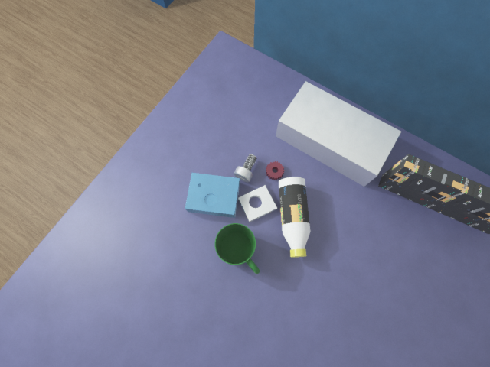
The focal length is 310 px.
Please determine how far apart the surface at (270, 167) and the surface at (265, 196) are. 6 cm
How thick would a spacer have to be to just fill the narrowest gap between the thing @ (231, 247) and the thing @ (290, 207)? 6 cm
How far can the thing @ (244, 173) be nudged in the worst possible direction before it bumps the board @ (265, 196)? 2 cm
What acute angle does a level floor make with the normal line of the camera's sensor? 73 degrees
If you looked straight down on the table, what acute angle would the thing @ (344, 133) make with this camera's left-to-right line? 33 degrees
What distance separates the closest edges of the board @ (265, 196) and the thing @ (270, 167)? 2 cm
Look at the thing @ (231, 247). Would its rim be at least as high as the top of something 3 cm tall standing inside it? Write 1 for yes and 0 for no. 1
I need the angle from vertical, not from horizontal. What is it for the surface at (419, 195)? 0 degrees
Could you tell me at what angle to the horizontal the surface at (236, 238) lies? 0 degrees
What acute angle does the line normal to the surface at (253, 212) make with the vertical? 1 degree
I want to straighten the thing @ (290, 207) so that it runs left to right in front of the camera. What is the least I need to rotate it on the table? 88 degrees
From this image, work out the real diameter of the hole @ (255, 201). 3 cm
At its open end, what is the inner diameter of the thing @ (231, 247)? 7 cm
